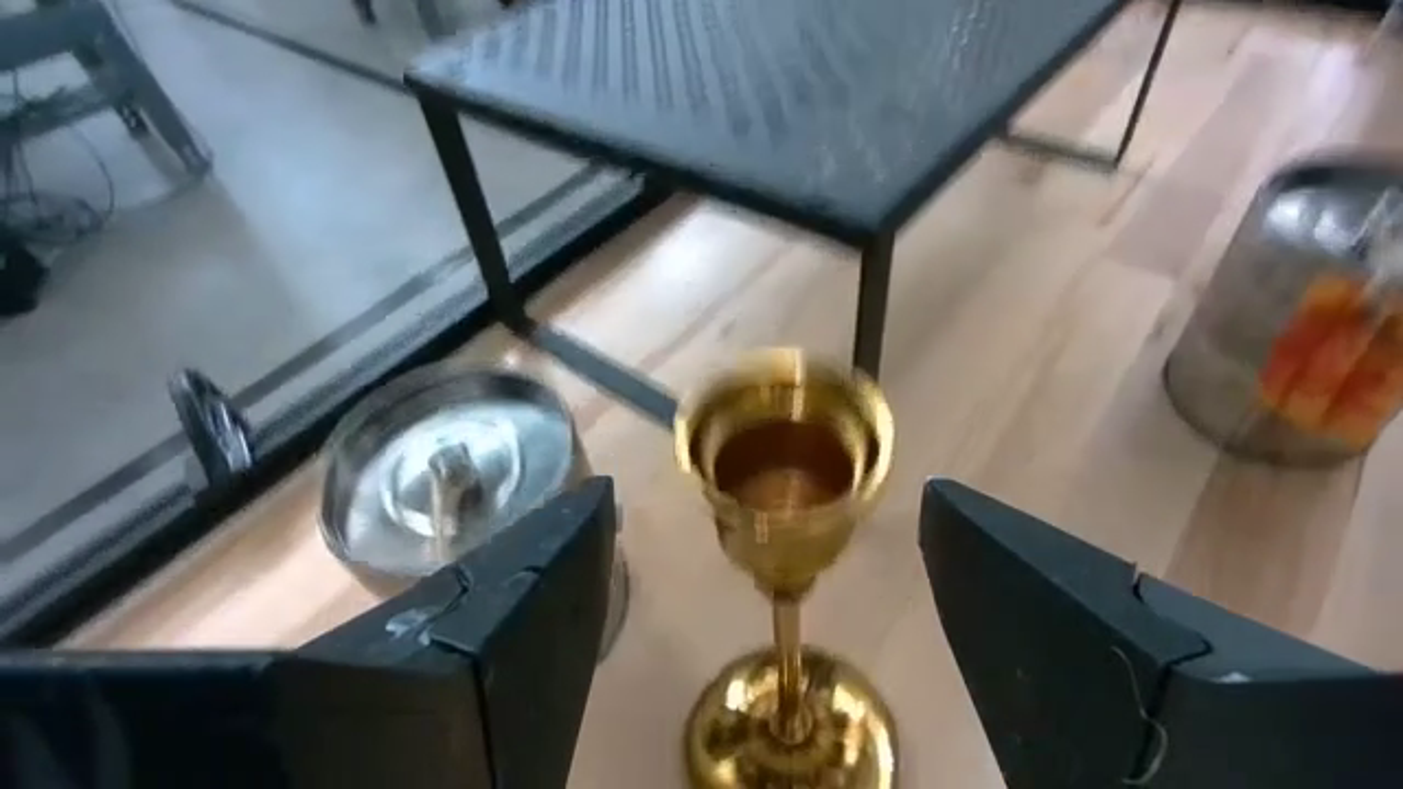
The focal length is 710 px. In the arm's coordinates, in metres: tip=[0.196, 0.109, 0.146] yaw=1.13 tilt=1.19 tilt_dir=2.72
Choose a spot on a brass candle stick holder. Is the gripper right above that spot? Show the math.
Brass candle stick holder: pixel (783, 465)
Spot straight below the gripper: (772, 524)
Offset right in the image ≈ 0.002 m
Offset up in the image ≈ 0.004 m
Image right, in the arm's axes = (cos(yaw), sin(yaw)) = (cos(1.13), sin(1.13)) = (0.427, 0.904)
Image up, in the arm's axes = (-sin(yaw), cos(yaw)) = (-0.904, 0.427)
Move = offset right × image right + offset up × image up = 0.002 × (0.427, 0.904) + 0.004 × (-0.904, 0.427) = (-0.003, 0.004) m
Target = tip + move = (0.196, 0.109) + (-0.003, 0.004) = (0.193, 0.113) m
Distance to move = √((-0.003)² + 0.004²) = 0.005 m
Lined up (within 0.02 m)? 0.005 < 0.02, so yes
